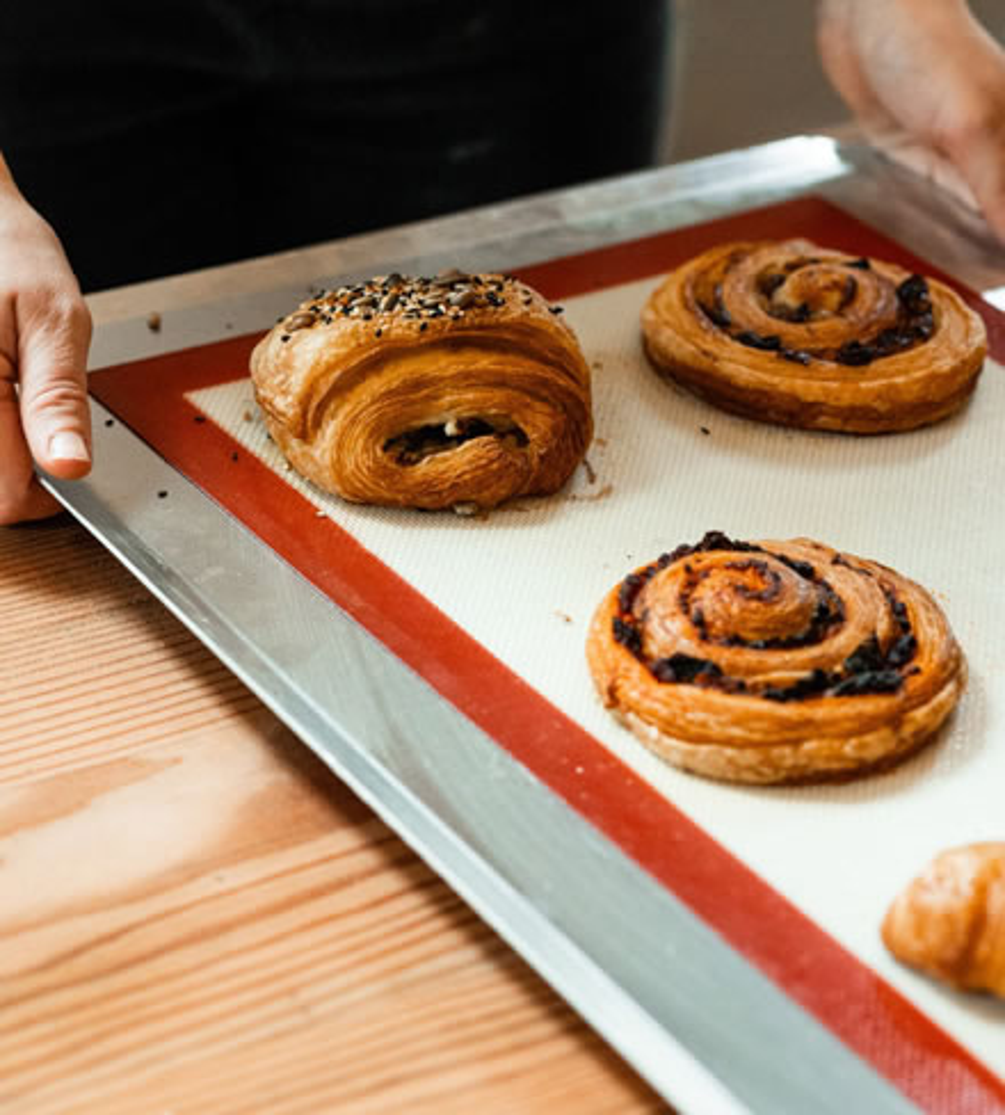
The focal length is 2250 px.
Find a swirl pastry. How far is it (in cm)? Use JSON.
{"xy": [775, 661], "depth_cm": 65.2}
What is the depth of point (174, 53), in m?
0.91
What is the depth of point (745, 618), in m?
0.66
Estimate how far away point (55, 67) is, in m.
0.91
